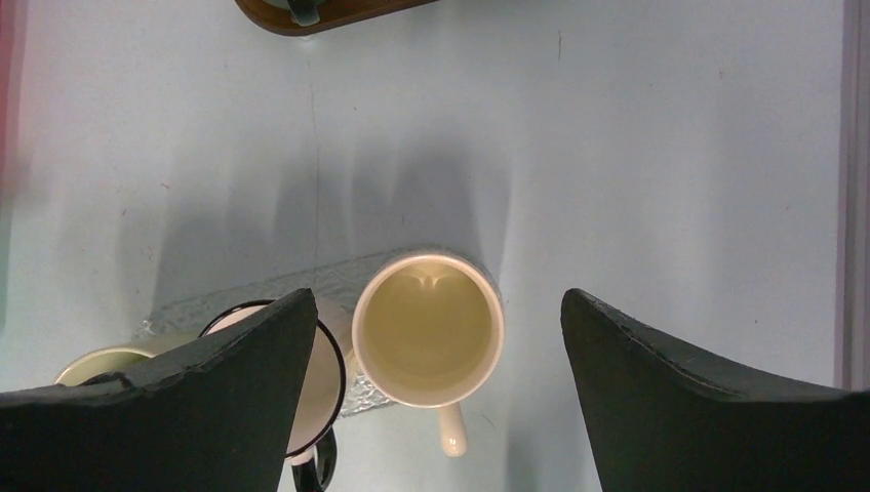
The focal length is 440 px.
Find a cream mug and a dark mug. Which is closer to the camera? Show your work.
Cream mug: at (427, 330), depth: about 33.4 cm
Dark mug: at (312, 450), depth: about 24.9 cm
Depths: 24.9 < 33.4
Answer: dark mug
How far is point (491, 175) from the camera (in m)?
0.351
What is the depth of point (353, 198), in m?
0.346
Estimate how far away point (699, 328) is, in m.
0.351
